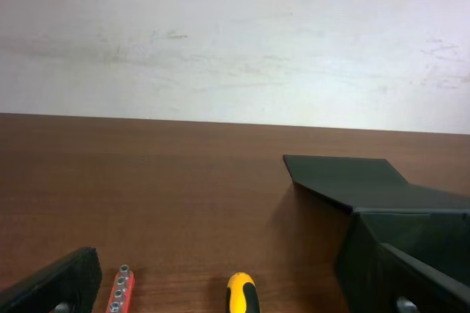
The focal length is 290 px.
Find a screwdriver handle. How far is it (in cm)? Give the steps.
Pixel: (241, 296)
Edge pixels: (227, 294), (257, 294)
Apparent span = 257 - 227 = 30 px
Actual span ~ 2.6 cm
Distance from the camera = focal length * actual span / apparent span = 290 * 2.6 / 30 = 25.1 cm
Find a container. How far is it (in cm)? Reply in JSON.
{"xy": [435, 238], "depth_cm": 29.8}
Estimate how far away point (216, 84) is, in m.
0.59
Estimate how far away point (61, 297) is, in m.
0.07
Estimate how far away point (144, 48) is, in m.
0.54
